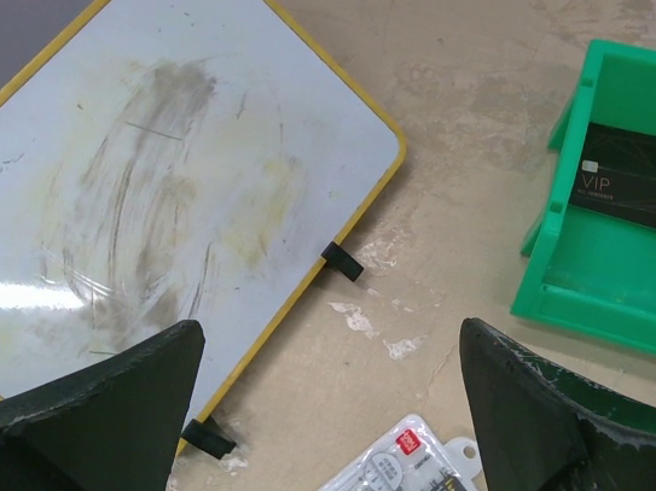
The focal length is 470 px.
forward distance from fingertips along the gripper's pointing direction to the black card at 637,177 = 18.7 centimetres
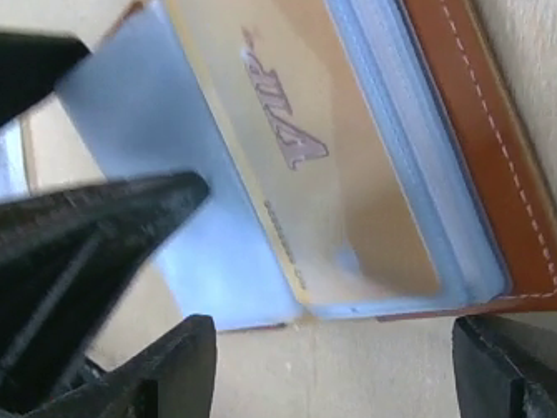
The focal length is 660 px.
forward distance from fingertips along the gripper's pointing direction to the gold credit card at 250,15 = 4.9 centimetres
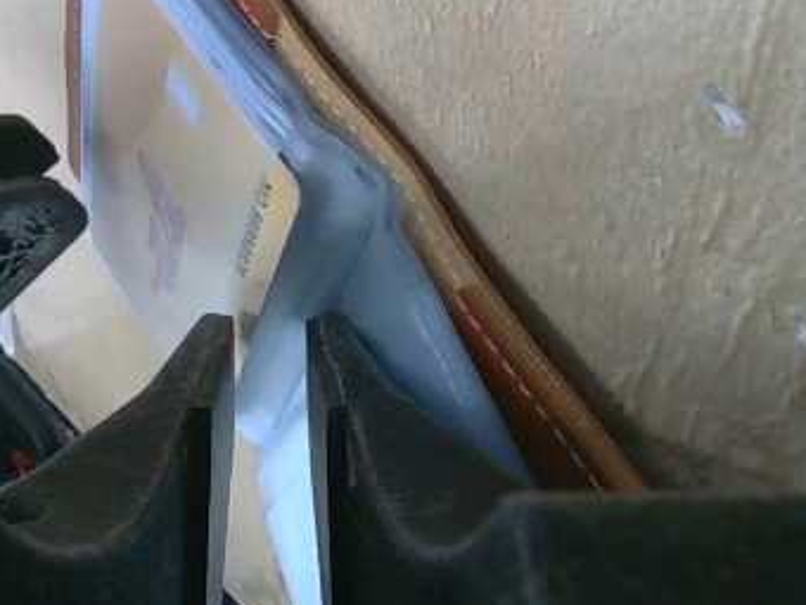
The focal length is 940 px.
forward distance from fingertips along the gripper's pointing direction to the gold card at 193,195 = 1.6 centimetres
